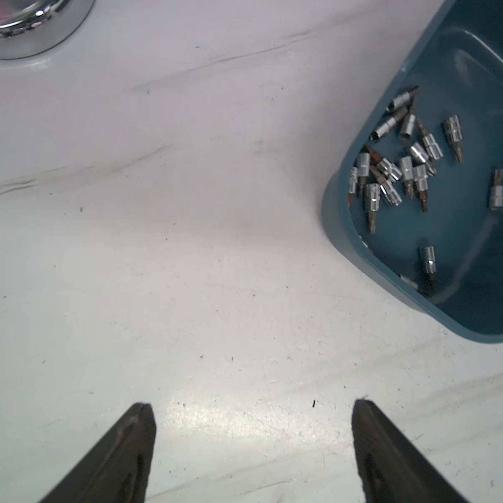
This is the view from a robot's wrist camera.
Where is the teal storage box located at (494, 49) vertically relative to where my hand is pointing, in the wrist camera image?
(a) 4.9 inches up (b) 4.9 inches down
a

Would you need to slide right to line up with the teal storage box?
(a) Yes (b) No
a

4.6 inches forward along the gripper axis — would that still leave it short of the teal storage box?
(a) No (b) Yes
b

